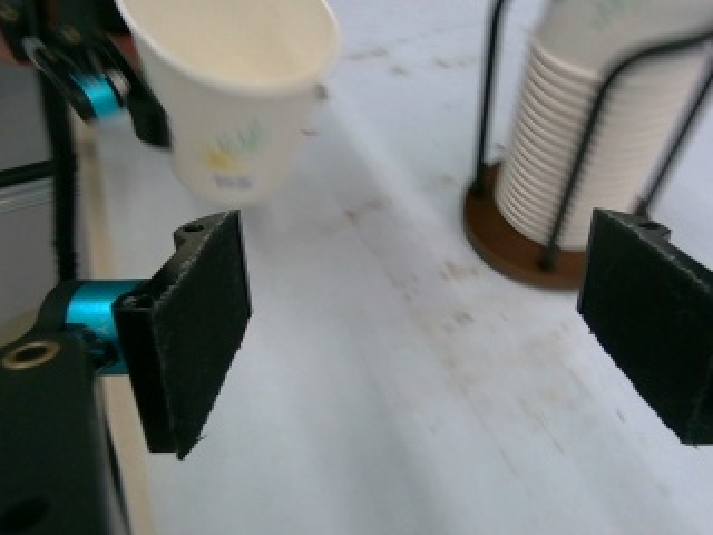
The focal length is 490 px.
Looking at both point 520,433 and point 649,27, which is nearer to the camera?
point 649,27

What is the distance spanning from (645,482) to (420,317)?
0.120 metres

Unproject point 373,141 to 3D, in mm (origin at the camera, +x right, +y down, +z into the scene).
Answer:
(12, -90, 346)

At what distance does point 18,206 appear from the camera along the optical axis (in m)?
1.290

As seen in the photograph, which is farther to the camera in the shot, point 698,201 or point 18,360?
point 698,201

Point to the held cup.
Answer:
(239, 90)

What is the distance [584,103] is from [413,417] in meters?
0.152

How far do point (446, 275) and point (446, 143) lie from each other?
4.65 inches

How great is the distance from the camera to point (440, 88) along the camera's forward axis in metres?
0.385

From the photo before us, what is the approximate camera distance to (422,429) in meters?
0.213

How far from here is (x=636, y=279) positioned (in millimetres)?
90

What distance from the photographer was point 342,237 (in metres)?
0.290

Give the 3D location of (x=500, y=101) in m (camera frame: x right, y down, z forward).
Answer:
(0.111, -0.128, 0.368)

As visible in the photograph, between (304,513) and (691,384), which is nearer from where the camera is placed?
(691,384)

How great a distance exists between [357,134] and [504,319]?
0.591 ft

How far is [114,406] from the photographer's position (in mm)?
232

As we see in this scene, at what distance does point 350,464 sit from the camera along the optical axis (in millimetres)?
206

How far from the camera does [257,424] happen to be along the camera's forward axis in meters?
0.220
